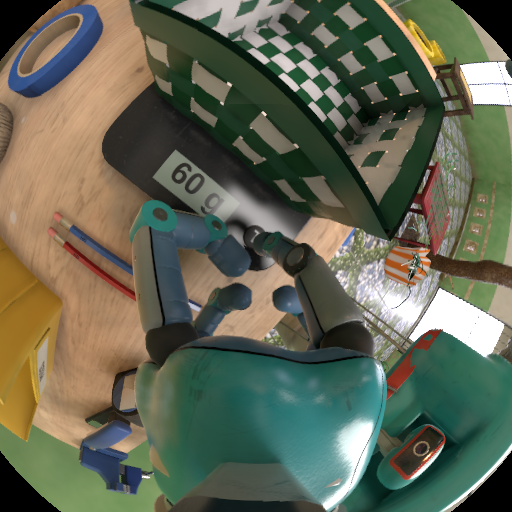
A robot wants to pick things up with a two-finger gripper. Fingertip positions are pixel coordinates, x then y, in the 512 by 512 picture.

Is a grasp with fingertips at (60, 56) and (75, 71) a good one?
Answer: Yes

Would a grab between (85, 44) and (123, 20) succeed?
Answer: No

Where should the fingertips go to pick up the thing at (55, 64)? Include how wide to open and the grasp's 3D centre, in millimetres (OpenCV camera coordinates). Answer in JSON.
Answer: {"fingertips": [[63, 41], [114, 3]], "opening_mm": 66, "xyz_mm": [-170, -239, 25]}

